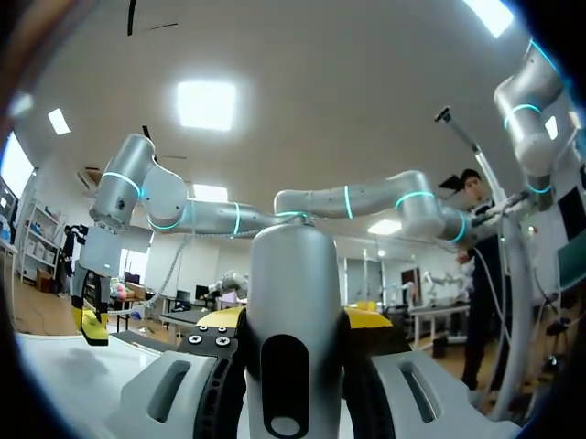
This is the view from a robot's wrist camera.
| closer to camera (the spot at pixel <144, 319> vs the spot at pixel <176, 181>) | spot at pixel <176, 181> |
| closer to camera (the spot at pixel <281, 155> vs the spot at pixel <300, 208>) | spot at pixel <300, 208> |
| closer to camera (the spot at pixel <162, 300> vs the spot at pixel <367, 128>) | spot at pixel <367, 128> |
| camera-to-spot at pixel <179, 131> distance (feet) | 5.9 |
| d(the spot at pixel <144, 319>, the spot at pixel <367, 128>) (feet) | 18.8 |
